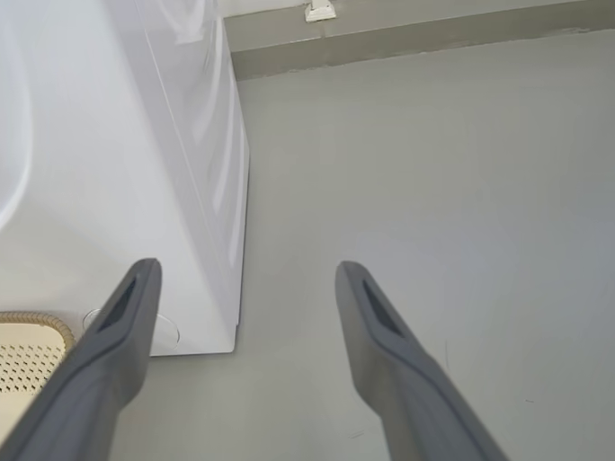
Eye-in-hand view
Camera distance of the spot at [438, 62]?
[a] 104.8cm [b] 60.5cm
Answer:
a
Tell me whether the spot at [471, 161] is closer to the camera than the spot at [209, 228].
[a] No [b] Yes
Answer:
a
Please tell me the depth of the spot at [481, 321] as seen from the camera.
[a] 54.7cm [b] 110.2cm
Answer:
a
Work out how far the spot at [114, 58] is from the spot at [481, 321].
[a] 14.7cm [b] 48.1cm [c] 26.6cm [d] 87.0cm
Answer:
b
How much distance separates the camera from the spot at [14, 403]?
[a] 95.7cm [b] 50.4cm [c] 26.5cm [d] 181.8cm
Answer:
b
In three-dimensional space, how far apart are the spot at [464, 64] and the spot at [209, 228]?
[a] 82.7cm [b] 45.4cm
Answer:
a
